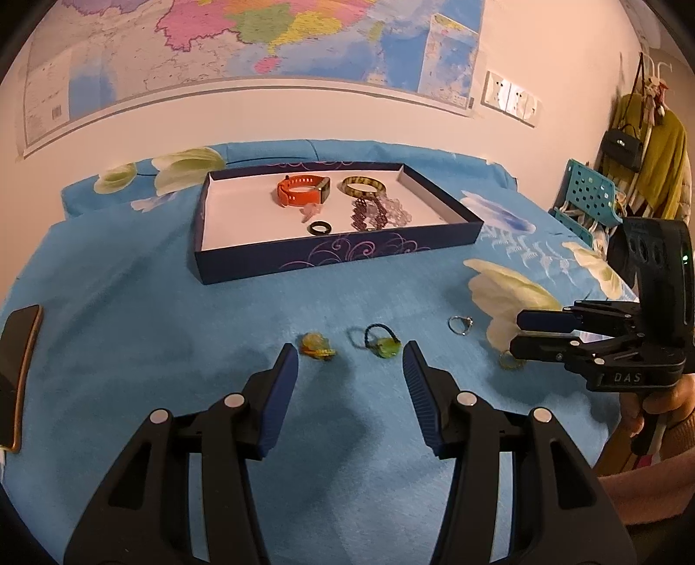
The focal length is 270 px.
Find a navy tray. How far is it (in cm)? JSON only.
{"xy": [339, 256], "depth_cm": 22.8}
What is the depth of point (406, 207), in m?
0.338
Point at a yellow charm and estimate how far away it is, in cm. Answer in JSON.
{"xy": [318, 343], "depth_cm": 16.1}
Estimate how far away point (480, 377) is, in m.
0.162
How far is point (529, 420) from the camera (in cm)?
6.0
